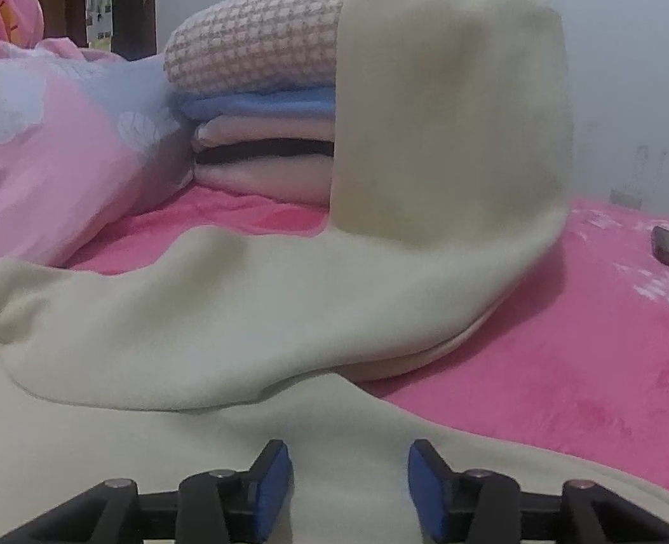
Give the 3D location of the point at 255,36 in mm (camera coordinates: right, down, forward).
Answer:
(-62, -187, 337)

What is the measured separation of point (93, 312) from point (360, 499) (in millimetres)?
155

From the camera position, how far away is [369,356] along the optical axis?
180mm

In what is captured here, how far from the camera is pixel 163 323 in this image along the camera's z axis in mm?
204

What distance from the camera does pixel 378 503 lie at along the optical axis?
130 millimetres

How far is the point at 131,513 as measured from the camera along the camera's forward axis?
81 millimetres

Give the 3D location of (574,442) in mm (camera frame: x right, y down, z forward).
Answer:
(95, 64, 160)

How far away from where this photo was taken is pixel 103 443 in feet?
0.484

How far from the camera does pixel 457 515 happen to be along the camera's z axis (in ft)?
0.303

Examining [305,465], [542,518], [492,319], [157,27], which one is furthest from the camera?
[157,27]

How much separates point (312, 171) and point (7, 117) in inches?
10.36

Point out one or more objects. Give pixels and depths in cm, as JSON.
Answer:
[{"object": "cream garment", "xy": [191, 316], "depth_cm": 21.1}, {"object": "pink blanket", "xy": [629, 367], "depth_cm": 19.7}]

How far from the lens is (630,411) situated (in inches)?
6.75

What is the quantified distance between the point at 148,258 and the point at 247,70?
172mm

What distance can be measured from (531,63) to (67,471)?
298 millimetres

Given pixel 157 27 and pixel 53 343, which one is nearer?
pixel 53 343

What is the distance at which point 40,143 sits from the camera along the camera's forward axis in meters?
0.319

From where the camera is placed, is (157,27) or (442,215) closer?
(442,215)
